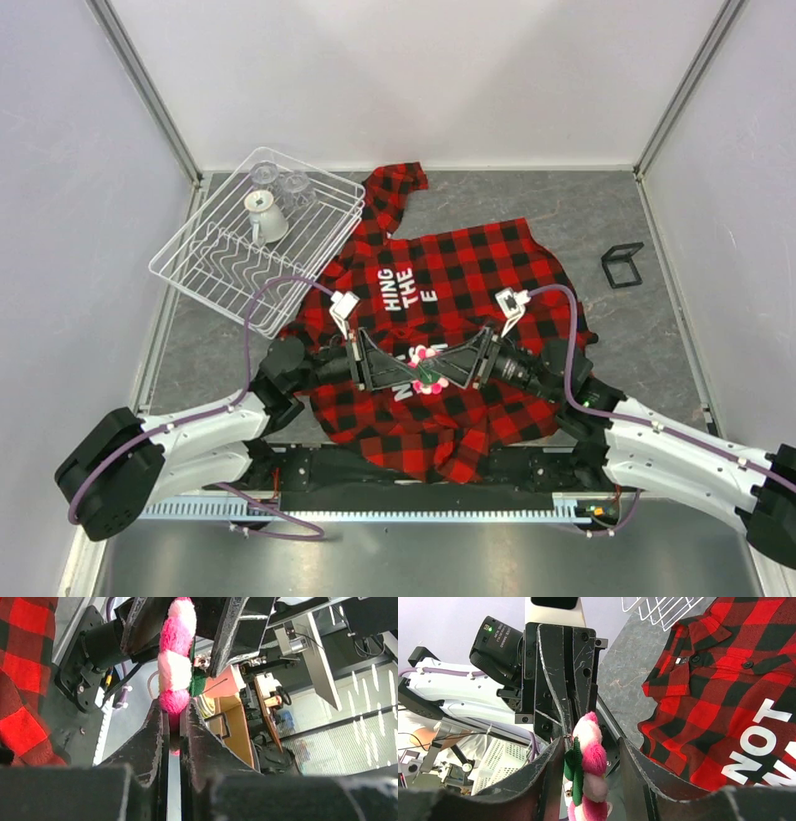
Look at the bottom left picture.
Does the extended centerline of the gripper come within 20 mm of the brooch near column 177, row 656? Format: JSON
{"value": false}
